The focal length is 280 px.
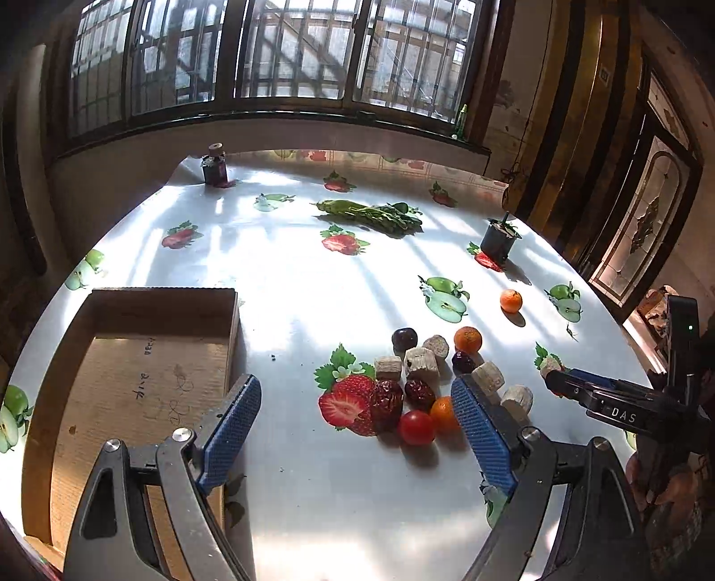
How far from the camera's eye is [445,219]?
559 millimetres

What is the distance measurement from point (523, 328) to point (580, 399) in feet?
0.62

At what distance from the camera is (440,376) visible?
263mm

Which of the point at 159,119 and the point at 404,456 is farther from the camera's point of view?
the point at 159,119

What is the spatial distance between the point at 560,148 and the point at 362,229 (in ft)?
4.26

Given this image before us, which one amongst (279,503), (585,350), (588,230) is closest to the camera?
(279,503)

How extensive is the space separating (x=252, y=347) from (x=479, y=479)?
24.5cm

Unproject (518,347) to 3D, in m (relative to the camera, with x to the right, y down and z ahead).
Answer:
(0.210, 0.059, 0.309)

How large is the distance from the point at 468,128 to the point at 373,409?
1.45 m

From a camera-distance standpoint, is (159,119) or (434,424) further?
(159,119)

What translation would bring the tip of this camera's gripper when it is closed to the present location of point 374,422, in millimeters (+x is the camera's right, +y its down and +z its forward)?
(15, 64, 80)

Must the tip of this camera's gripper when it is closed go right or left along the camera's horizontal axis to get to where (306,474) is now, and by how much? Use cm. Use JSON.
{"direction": "left", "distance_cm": 3.8}

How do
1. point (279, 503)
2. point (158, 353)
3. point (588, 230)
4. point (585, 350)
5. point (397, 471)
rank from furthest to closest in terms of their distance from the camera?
point (588, 230), point (585, 350), point (158, 353), point (397, 471), point (279, 503)

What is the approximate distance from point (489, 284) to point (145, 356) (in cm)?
47.3

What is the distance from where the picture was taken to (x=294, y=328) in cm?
27.9

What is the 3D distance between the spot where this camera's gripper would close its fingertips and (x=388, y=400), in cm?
9.6

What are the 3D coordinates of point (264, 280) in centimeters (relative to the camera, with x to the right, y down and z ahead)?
(-11.3, -2.5, 32.6)

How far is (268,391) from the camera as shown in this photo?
222 millimetres

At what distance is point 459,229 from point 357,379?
0.43 m

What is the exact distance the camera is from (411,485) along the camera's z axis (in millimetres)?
178

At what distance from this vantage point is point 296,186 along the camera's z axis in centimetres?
57.2

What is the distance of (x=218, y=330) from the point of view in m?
0.26

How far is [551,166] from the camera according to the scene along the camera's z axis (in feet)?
3.36

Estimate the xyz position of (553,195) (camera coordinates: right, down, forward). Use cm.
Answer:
(99.9, -53.6, 106.0)

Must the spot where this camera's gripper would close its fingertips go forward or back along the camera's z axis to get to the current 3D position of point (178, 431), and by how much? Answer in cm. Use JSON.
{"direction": "back", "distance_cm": 6.2}

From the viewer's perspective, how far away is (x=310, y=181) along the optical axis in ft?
1.98

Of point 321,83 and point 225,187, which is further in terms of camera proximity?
point 321,83
